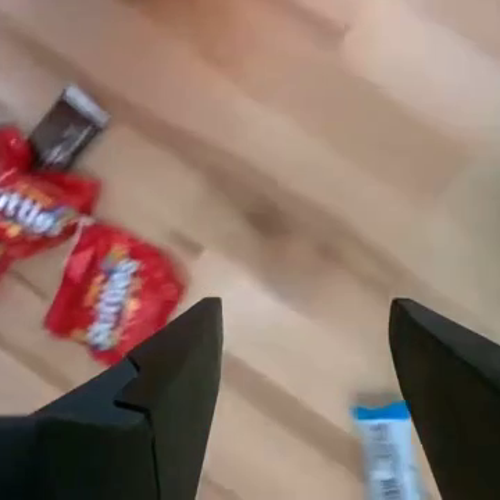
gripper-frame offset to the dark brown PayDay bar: 12.9 cm to the left, 3.0 cm up, 17.4 cm forward
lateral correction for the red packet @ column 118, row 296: 10.4 cm to the left
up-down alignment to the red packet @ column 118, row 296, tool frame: 6.6 cm down
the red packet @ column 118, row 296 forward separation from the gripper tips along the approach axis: 14.4 cm
